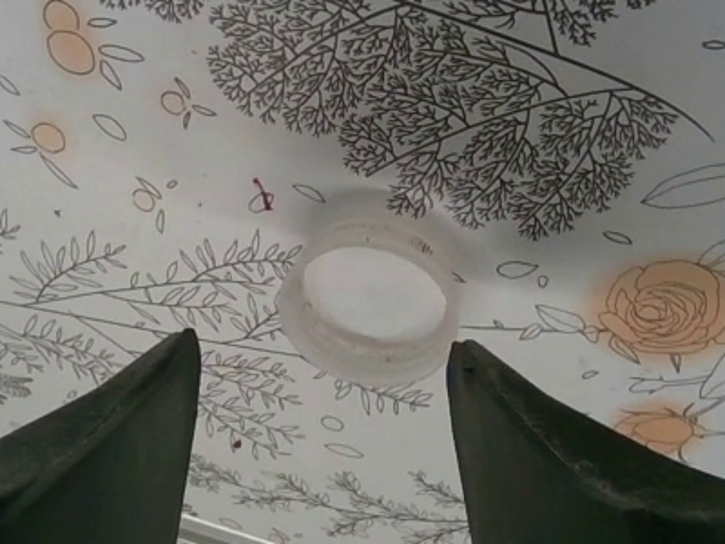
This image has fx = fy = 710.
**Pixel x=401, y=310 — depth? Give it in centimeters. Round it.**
The camera is 17 centimeters from pixel x=401, y=310.

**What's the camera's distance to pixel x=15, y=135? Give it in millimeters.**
About 167 millimeters.

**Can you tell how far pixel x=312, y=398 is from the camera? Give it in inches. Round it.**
Roughly 8 inches.

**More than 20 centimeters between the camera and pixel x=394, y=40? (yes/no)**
no

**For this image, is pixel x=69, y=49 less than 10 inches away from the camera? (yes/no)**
yes

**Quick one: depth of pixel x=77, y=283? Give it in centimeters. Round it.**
19 centimeters.

